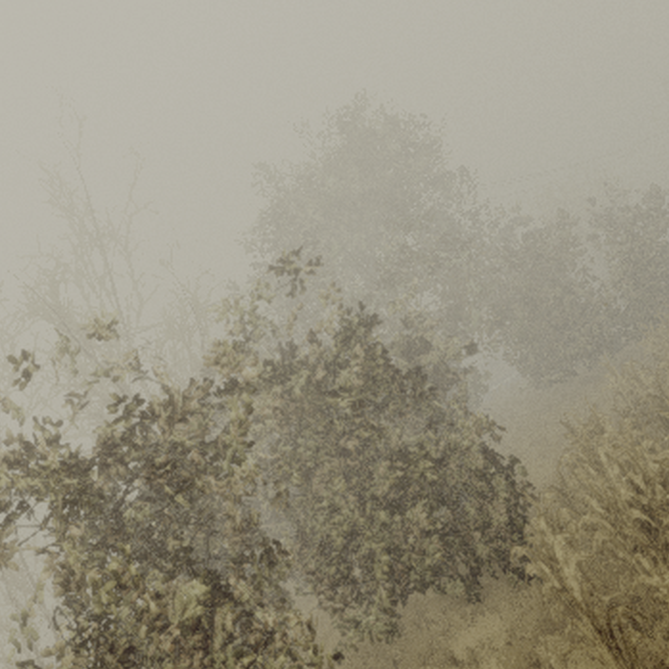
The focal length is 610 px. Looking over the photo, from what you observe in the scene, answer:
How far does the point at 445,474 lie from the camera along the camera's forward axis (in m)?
10.2

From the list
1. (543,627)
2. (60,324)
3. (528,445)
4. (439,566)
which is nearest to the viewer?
(543,627)

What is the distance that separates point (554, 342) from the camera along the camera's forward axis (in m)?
23.9

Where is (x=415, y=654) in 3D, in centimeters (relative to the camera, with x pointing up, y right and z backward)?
(-446, 108, -949)

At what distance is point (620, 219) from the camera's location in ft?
82.5

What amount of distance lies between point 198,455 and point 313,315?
49.6ft

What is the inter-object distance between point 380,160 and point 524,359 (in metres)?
11.3

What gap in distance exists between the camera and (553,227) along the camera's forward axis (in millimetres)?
23616

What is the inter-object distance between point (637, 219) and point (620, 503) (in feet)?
67.0

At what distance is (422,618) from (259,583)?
5.53 m

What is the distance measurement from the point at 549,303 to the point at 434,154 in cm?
704

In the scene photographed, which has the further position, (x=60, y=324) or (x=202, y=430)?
(x=60, y=324)

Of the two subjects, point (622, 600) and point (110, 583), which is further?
point (622, 600)

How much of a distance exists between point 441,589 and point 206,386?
5636 mm

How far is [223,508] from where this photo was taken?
11336 mm

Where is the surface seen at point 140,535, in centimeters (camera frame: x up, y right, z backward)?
(-204, -203, -654)

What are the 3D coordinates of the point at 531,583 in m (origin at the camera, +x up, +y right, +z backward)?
(-3.27, 2.60, -8.99)

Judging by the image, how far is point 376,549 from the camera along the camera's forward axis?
32.1 feet

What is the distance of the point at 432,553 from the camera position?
9760 mm

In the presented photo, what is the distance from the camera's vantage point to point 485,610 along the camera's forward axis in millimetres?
10219

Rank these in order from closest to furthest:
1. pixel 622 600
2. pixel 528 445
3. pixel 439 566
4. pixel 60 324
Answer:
pixel 622 600 → pixel 439 566 → pixel 60 324 → pixel 528 445

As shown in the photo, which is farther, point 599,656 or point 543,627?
point 543,627

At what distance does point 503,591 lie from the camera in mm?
9988
